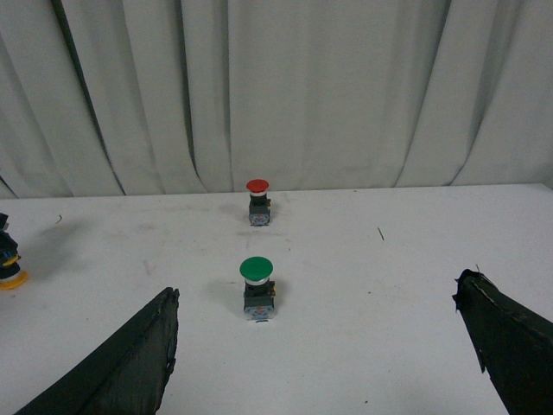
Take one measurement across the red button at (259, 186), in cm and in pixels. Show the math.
Real span ≈ 3.6 cm
Edge pixels: (246, 186), (268, 186)
Apparent span = 268 - 246 = 22 px
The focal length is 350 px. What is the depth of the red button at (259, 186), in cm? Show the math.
Distance from the camera = focal length · real span / apparent span = 350 · 3.6 / 22 = 57.3 cm
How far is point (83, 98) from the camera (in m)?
0.598
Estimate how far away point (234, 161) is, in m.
0.670
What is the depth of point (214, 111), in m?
0.605
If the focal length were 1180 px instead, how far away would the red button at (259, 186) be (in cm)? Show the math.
Distance from the camera = focal length · real span / apparent span = 1180 · 3.6 / 22 = 193.1 cm
